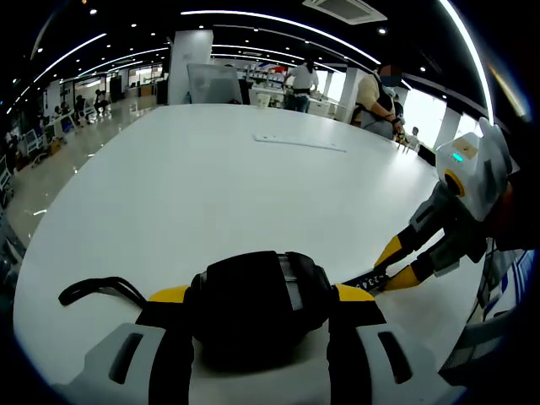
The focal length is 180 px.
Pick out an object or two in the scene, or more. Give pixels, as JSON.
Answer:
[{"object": "black strap", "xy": [83, 289]}]

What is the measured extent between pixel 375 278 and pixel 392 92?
5.365 feet

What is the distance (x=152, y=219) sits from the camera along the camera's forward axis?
19.4 cm

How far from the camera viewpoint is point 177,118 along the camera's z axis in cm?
55.4

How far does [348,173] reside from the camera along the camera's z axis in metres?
0.40

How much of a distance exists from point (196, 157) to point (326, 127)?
685mm

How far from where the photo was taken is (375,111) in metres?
1.05

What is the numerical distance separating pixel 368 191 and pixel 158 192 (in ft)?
1.33

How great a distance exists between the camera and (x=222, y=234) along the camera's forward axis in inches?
7.88

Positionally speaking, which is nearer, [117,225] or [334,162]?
[117,225]

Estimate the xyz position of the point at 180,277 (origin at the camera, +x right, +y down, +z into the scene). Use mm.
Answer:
(-84, 69, 150)

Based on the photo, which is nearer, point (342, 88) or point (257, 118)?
point (257, 118)

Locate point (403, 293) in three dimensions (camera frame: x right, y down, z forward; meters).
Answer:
(0.181, 0.116, 0.164)

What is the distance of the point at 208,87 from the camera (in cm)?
87.5

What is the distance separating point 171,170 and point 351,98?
5862mm

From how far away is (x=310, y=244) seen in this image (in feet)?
0.69

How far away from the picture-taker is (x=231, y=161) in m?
0.34

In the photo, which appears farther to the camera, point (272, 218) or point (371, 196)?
point (371, 196)
